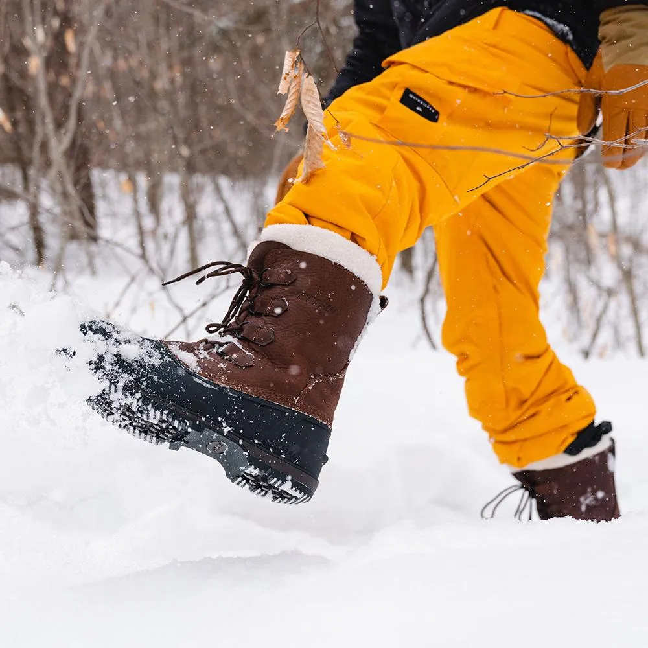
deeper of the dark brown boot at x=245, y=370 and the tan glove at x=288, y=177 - the tan glove
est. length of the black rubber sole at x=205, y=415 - 30 cm
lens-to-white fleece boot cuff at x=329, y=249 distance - 108 cm
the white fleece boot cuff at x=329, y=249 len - 14 cm
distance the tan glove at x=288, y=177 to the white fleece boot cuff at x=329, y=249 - 28 cm
